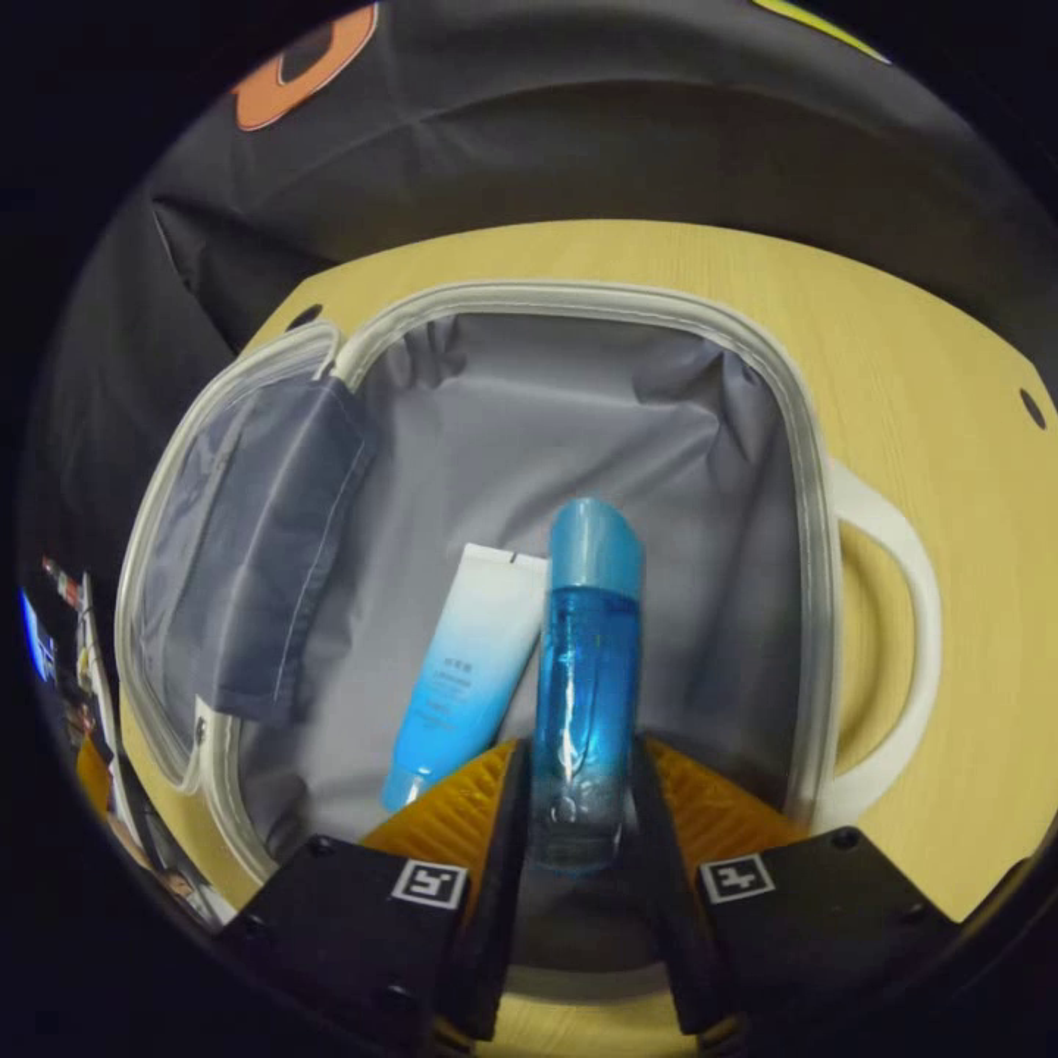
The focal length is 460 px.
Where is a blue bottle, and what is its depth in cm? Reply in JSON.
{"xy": [585, 673], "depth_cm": 15.6}
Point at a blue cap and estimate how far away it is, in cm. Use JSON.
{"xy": [592, 538], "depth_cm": 18.3}
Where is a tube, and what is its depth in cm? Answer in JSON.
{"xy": [481, 641], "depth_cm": 19.2}
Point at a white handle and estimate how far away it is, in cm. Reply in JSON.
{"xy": [873, 769], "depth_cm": 12.4}
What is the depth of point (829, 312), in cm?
28.5
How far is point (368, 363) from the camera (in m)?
0.215
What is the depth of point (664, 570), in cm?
21.1
